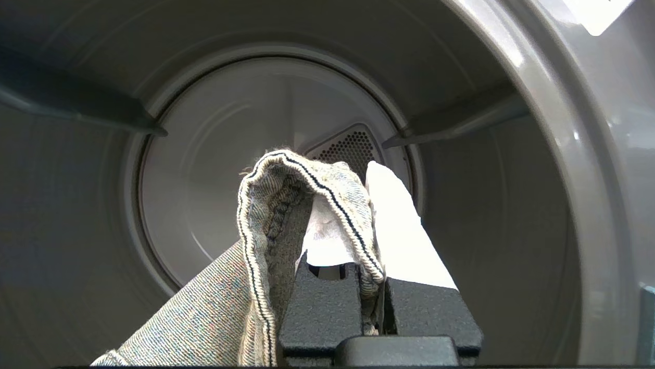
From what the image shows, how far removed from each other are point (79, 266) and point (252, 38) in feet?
1.775

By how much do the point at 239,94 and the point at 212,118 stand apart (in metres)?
0.085

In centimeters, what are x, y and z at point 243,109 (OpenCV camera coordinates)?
(-18.5, -16.7, 76.5)

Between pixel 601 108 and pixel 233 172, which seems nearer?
pixel 601 108

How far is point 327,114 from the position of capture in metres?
0.740

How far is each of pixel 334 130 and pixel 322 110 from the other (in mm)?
50

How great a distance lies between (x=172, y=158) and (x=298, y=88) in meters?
0.319

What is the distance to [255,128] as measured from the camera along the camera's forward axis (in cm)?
77.2

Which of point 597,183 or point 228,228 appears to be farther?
point 228,228

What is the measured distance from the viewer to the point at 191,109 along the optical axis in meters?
0.752

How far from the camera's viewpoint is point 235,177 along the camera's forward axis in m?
0.770

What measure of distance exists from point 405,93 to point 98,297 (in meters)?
0.700

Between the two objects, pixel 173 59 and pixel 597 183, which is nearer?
pixel 597 183

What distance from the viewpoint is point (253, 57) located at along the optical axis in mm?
710

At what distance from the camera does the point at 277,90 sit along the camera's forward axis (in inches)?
29.15

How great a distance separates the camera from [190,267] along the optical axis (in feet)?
2.537

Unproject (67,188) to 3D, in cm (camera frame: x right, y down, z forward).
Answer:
(-46.9, 0.7, 62.0)

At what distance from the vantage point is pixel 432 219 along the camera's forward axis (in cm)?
69.9

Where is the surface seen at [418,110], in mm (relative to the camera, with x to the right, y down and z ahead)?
(166, -135, 623)

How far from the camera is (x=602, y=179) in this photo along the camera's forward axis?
0.168 metres

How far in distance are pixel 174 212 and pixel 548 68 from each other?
76.3 cm
